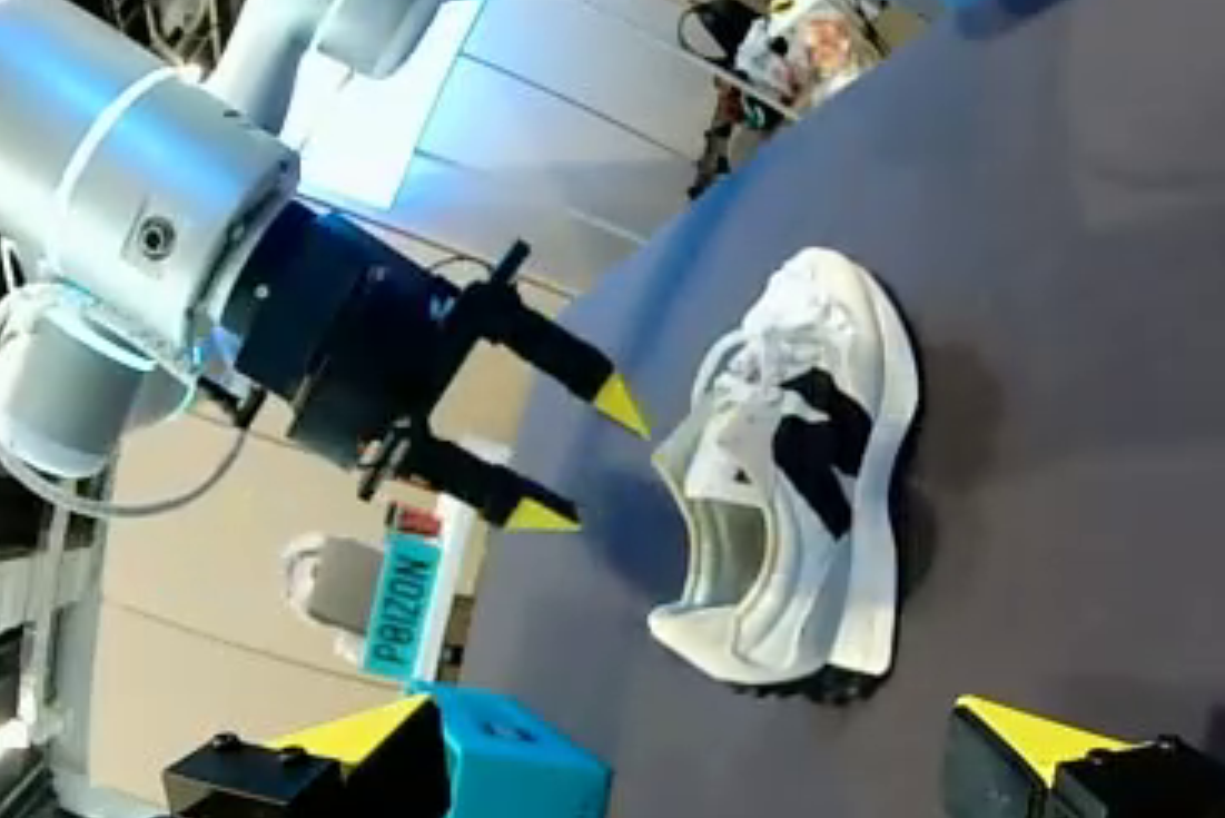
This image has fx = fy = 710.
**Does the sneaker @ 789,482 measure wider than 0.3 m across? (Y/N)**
N

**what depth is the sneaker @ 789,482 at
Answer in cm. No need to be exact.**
36 cm.

